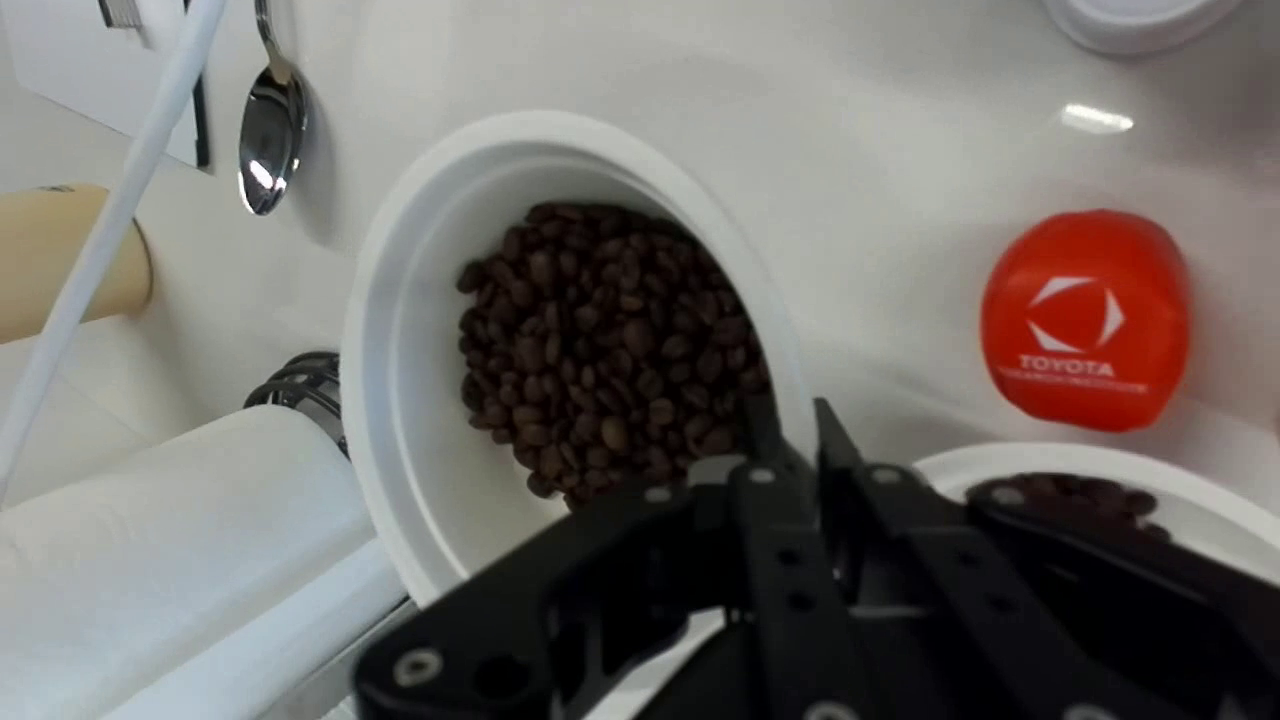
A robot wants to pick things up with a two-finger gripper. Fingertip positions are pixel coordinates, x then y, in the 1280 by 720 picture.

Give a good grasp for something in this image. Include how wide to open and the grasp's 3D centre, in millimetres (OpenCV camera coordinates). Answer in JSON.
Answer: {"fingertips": [[953, 301], [1235, 312]], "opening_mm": 68, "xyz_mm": [124, -16, 208]}

